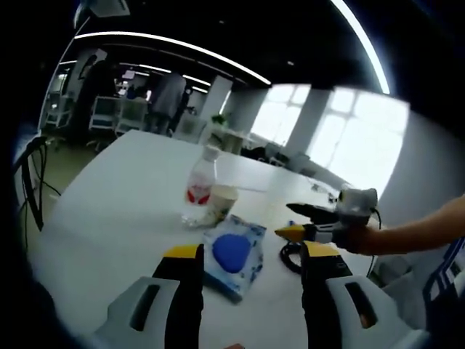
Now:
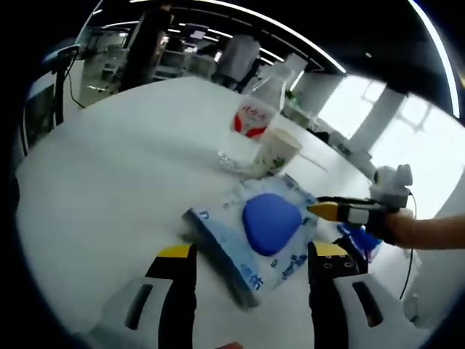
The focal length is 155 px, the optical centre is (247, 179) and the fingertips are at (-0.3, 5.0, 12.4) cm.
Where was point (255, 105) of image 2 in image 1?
[199, 183]
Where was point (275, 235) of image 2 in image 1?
[236, 259]
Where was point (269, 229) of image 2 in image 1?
[232, 256]
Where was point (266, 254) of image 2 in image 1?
[235, 271]
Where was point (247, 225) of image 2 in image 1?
[218, 259]
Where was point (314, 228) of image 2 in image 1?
[262, 245]
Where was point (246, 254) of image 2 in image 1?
[224, 275]
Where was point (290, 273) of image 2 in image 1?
[255, 278]
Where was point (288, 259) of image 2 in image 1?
[250, 271]
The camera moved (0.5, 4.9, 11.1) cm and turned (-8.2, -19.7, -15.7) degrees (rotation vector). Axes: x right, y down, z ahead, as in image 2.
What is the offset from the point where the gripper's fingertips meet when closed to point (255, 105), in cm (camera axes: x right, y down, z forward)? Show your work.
Match in image 1: (199, 183)
Lens distortion: too large to triangulate
Estimated depth ≈ 18.0 cm
Right of the camera ≈ 0.9 cm
Down from the camera ≈ -9.4 cm
Offset = (right, down, depth) − fingertips = (0.9, -9.4, 18.0) − (-0.3, 5.0, 12.4) = (1.2, -14.4, 5.6) cm
Between the fingers? no
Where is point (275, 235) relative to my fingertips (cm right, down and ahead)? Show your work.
Match in image 1: (236, 259)
Lens distortion: small
Without the rotation = (236, 259) rotated by (8.2, 19.7, 15.7) degrees = (271, 235)
Disparity in x = 271 − 275 = -4 px, too small to triangulate
Estimated depth ≈ 17.1 cm
Right of the camera ≈ 3.2 cm
Down from the camera ≈ 6.6 cm
Offset = (right, down, depth) − fingertips = (3.2, 6.6, 17.1) − (-0.3, 5.0, 12.4) = (3.5, 1.6, 4.7) cm
Between the fingers? no
